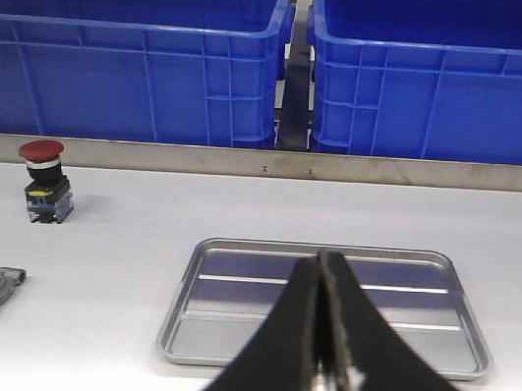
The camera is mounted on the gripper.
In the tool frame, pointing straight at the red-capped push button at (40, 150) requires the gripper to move down.
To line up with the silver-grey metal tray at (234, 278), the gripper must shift left.
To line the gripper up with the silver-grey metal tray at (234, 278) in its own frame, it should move 2.8 in left and 6.8 in down.
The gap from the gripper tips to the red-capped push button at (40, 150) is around 17.0 in.
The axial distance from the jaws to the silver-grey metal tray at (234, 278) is 10.2 in.
